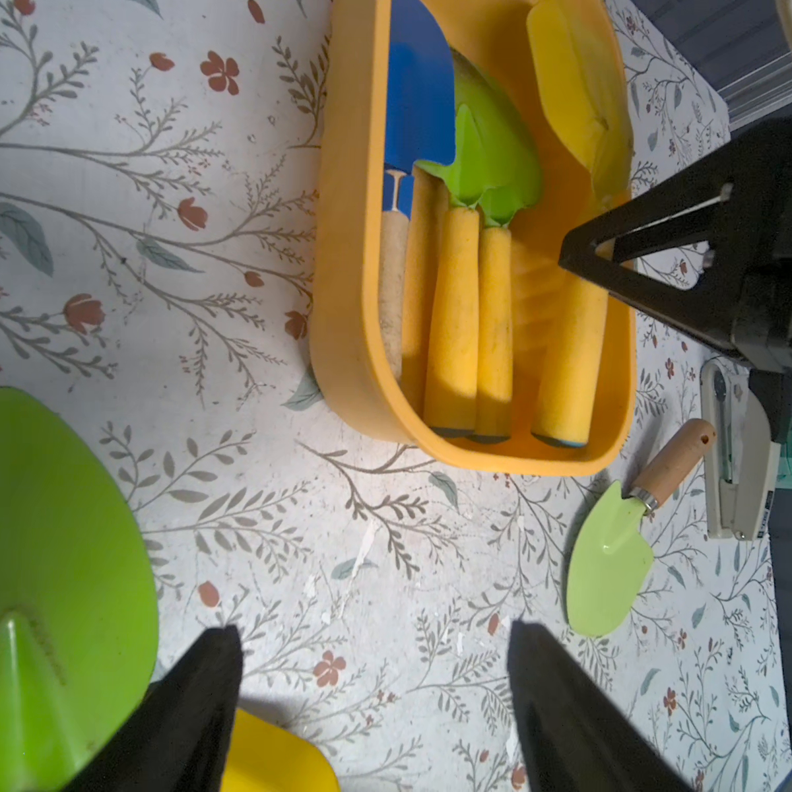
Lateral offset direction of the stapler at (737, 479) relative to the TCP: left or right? Right.
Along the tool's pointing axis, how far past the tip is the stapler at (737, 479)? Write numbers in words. Twenty-six centimetres.
